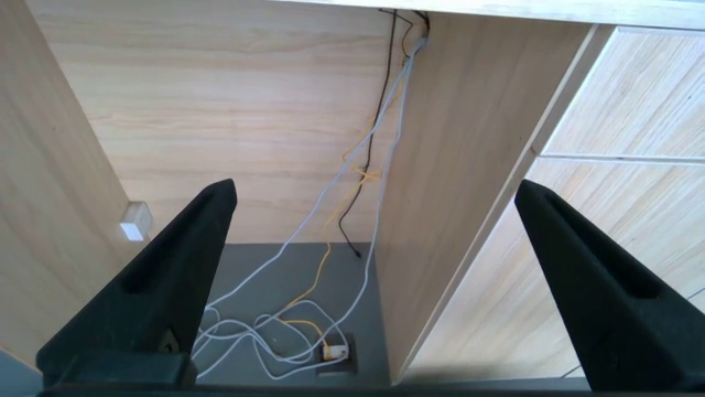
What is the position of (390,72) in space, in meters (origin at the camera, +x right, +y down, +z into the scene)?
(0.076, -0.298, 0.820)

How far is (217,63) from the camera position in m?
0.797

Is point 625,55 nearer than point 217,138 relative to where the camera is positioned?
Yes

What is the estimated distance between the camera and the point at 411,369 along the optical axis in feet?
2.757

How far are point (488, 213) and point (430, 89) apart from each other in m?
0.328

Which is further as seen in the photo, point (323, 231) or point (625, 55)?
point (323, 231)

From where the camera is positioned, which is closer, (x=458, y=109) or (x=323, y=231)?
(x=458, y=109)

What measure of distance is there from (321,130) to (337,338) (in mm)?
588

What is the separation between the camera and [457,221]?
0.562 m

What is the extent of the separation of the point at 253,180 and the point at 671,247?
0.903 m

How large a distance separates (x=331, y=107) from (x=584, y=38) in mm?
647

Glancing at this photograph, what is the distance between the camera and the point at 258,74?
0.821 meters

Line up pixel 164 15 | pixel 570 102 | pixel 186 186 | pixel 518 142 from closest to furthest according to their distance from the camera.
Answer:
1. pixel 570 102
2. pixel 518 142
3. pixel 164 15
4. pixel 186 186

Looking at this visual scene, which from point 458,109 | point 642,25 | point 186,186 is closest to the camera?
point 642,25

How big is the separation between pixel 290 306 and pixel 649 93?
3.286 ft

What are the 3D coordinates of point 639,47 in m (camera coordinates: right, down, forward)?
(0.213, -0.121, 0.283)

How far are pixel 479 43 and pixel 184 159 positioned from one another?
2.581 ft

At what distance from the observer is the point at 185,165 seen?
0.997 meters

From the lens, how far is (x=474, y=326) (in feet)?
2.212

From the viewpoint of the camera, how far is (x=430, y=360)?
2.629 ft

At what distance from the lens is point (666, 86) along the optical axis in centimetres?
30.9

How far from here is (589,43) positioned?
296mm

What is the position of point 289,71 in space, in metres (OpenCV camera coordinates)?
(-0.148, -0.301, 0.820)
